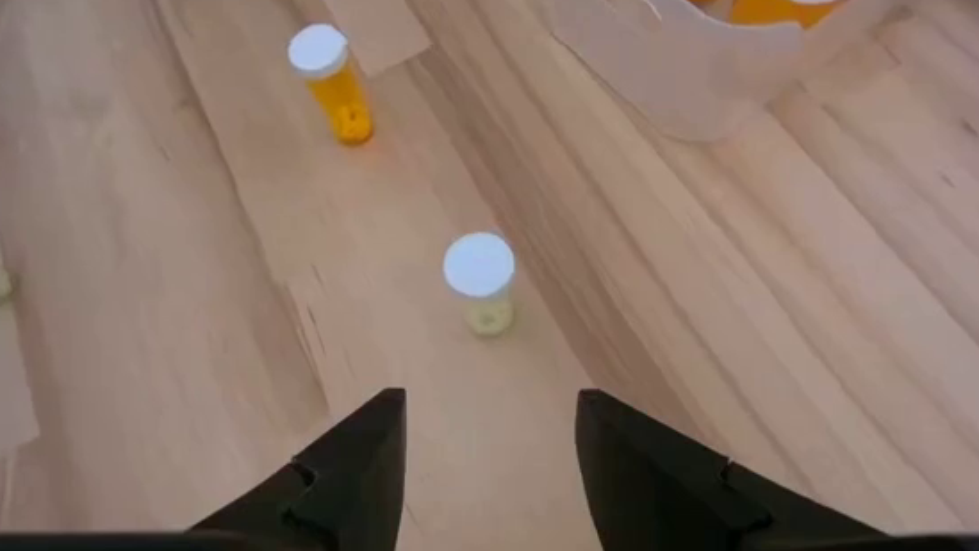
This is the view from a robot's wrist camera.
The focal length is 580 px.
Dragging the orange bottle located at (327, 77) to the left in the image: toward the centre or away from the centre?

away from the centre

Measured horizontally, which is nearer the right border of the photo: the pale bottle located at (482, 282) or the orange bottle located at (327, 77)?

the pale bottle

